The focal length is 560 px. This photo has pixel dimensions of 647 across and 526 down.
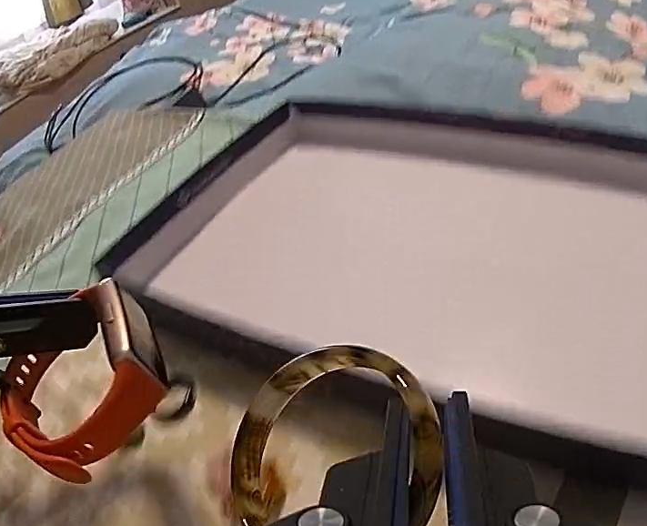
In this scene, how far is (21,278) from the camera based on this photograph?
35.7 centimetres

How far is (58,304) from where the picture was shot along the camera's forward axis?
187 mm

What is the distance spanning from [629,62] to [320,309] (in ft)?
1.619

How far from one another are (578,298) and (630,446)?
9.6cm

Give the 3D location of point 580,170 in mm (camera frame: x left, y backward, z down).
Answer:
(-140, -282, -52)

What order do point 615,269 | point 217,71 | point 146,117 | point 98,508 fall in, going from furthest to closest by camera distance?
point 217,71
point 146,117
point 615,269
point 98,508

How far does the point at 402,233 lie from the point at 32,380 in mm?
189

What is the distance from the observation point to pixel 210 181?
1.106 ft

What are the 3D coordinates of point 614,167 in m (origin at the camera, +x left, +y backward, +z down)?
(-0.155, -0.270, -0.053)

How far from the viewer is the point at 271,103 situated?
25.16 inches

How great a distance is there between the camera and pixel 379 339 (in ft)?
0.773

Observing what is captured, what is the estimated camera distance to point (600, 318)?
0.694 ft

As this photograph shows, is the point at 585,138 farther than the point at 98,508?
Yes

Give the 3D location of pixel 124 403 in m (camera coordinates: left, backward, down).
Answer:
(0.060, -0.154, 0.040)

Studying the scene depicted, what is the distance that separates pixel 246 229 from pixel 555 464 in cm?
21.9

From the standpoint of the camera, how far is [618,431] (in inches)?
6.73

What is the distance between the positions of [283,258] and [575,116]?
326mm

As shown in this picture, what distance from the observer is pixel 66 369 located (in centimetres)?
27.2

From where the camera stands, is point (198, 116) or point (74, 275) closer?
point (74, 275)

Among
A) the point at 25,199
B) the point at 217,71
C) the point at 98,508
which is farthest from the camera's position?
the point at 217,71

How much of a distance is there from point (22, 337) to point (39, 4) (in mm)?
2685

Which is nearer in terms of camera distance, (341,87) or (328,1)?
(341,87)

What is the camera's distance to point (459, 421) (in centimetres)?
10.7
